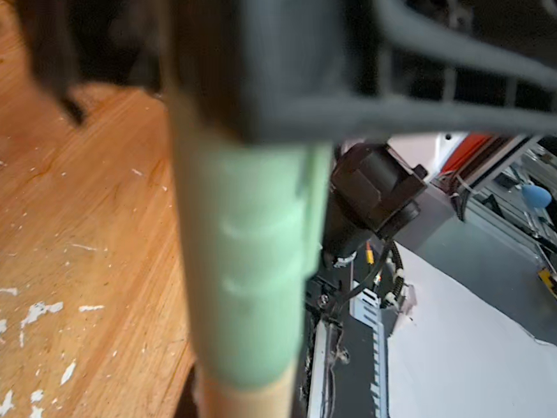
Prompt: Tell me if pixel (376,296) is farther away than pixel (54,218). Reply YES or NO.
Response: YES

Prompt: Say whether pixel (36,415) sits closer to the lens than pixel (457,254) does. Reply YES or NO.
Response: YES

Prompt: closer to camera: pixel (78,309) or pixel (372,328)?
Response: Pixel (78,309)

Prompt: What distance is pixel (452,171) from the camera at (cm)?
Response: About 81.4cm

